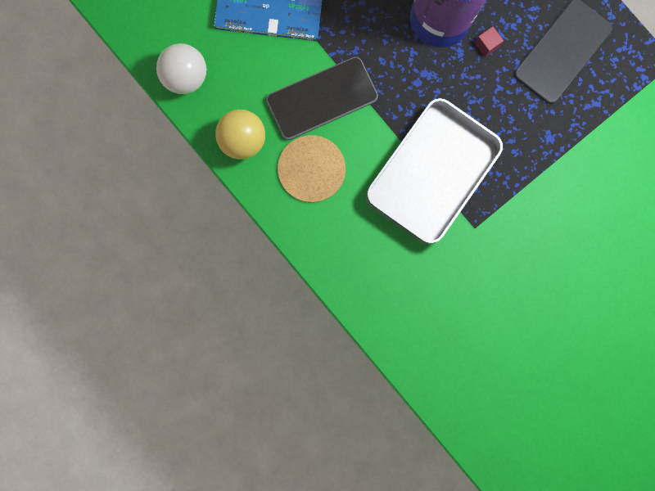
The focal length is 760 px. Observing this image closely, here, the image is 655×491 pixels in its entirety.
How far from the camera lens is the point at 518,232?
1.059 m

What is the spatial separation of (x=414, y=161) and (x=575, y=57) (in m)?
0.276

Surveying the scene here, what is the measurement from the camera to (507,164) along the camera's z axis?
1068mm

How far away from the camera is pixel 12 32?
172.5 cm

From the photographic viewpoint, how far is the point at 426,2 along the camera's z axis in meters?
0.980

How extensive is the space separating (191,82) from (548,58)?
501mm

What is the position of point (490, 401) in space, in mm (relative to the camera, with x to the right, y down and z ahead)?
(221, 212, 1032)

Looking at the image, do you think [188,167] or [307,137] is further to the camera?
[188,167]

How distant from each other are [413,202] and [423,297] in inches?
5.19

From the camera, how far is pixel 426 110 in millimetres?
1039

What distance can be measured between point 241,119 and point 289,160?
0.095 metres

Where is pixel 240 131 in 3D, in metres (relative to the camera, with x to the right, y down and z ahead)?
(-0.114, -0.149, 0.992)

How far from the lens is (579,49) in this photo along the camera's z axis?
1.082 m

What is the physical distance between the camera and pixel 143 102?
172.0cm

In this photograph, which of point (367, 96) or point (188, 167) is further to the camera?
point (188, 167)

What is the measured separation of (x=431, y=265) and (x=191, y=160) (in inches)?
32.58

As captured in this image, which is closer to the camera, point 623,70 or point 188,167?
point 623,70

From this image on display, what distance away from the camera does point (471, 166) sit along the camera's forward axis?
41.81 inches

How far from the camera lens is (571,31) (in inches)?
42.68

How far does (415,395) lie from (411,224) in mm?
233

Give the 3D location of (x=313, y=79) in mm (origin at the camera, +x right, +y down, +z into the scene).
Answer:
(-19, -231, 1061)
